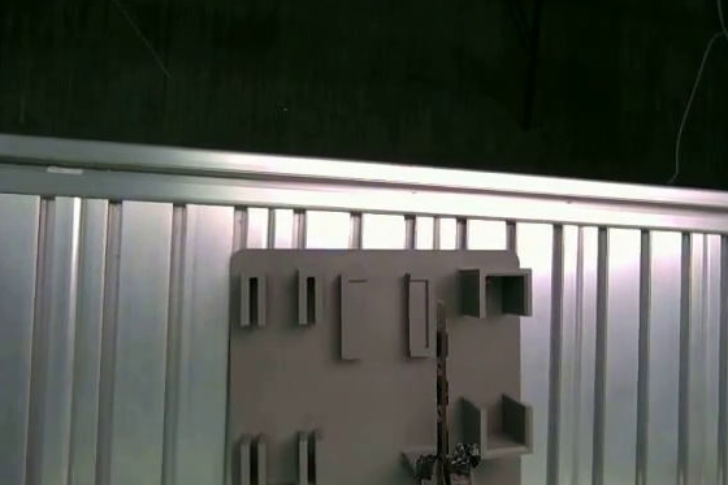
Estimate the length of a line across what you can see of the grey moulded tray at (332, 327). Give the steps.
Real size ~ 20.5 cm
Opposite edges: (229, 392), (519, 392)
Size in the image = 519 - 229 = 290 px
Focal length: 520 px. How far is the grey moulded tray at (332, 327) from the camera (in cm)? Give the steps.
Depth = focal length * real size / size in the image = 520 * 20.5 / 290 = 36.8 cm
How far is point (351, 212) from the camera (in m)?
0.367
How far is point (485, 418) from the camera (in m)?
0.338
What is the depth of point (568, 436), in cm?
39.8
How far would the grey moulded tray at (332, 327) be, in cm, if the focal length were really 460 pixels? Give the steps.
Depth = focal length * real size / size in the image = 460 * 20.5 / 290 = 32.5 cm
